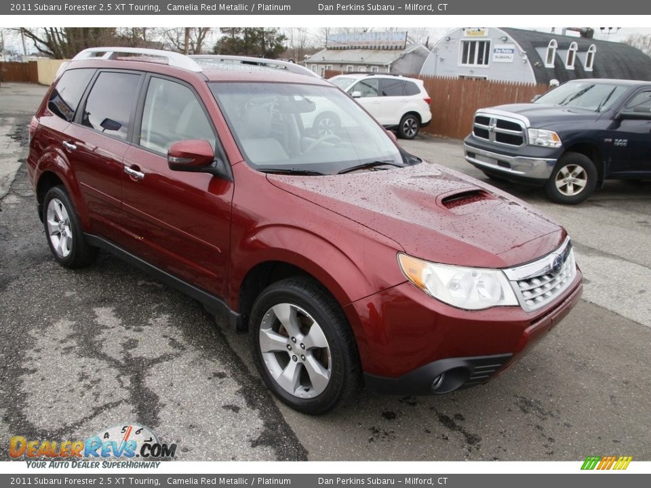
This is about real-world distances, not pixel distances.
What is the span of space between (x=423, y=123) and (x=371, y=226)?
1489 cm

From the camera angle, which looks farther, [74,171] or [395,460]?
[74,171]

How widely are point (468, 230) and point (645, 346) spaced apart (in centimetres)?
215

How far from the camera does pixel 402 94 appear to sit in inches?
628

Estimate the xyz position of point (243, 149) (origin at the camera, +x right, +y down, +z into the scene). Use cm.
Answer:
(-49, -56, 311)

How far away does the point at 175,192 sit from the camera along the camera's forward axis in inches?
129

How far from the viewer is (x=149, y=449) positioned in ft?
8.48

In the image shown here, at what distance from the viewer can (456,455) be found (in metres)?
2.65

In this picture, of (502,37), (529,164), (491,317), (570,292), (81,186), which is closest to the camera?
(491,317)

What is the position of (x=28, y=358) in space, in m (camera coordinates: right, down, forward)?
(-1.85, 0.72, 3.26)

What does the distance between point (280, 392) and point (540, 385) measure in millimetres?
1650

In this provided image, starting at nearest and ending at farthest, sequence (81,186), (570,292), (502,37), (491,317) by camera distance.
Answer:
(491,317)
(570,292)
(81,186)
(502,37)

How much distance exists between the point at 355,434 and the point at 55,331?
2.23 metres

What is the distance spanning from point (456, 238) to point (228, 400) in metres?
1.56

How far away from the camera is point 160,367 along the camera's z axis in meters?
3.25

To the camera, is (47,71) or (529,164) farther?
(47,71)

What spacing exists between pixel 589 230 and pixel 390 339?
210 inches

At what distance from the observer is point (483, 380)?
256 centimetres

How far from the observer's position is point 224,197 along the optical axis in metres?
3.02

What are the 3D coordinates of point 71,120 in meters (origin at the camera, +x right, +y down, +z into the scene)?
(-2.11, -1.03, 4.35)

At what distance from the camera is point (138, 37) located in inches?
1329

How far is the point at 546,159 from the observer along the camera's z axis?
770cm

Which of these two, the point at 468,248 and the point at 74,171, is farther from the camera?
the point at 74,171
